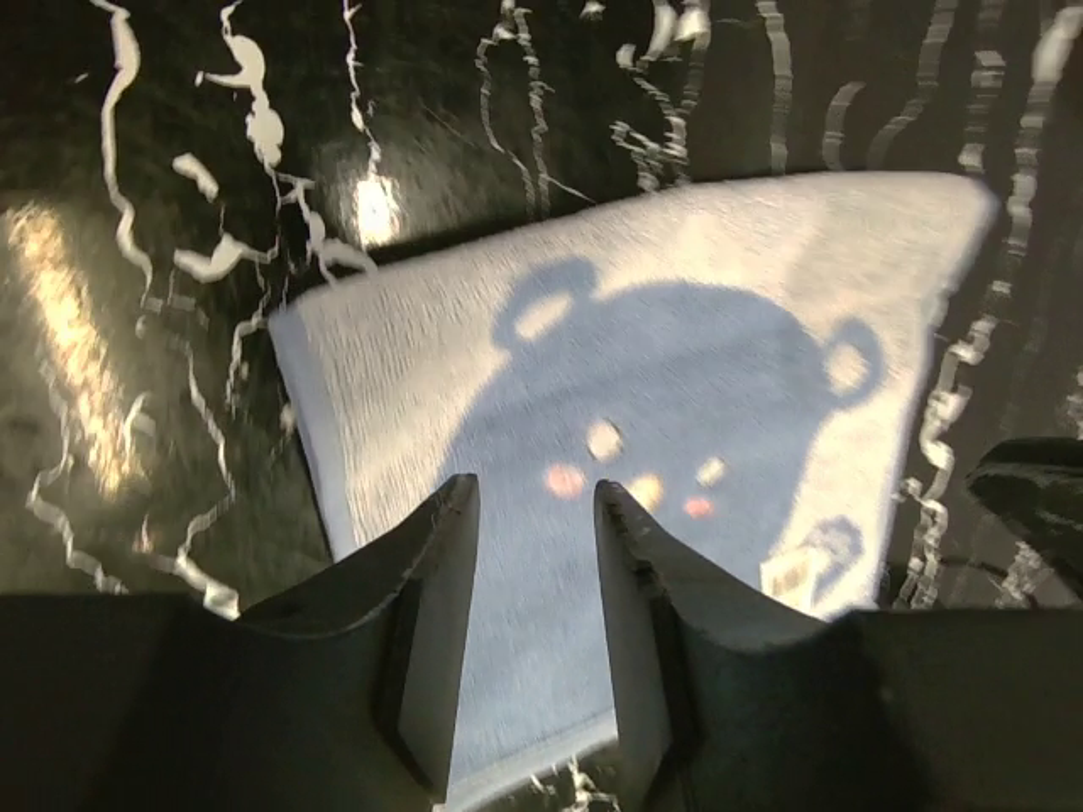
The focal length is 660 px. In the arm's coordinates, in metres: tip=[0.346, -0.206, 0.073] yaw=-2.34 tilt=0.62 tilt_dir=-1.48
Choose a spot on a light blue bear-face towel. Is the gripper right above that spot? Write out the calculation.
Light blue bear-face towel: pixel (713, 347)
Going straight down, the gripper lands at: (450, 399)
Gap right in the image ≈ 0.101 m
Gap up in the image ≈ 0.003 m
Image right, in the arm's axes = (cos(yaw), sin(yaw)) = (cos(-2.34), sin(-2.34)) = (-0.696, -0.718)
Image up, in the arm's axes = (-sin(yaw), cos(yaw)) = (0.718, -0.696)
Move = gap right · image right + gap up · image up = 0.101 · (-0.696, -0.718) + 0.003 · (0.718, -0.696) = (-0.068, -0.075) m
Target = tip + move = (0.346, -0.206) + (-0.068, -0.075) = (0.278, -0.281) m
Length of the move = √((-0.068)² + (-0.075)²) = 0.101 m
Lined up (within 0.02 m)? 0.101 ≥ 0.02, so no
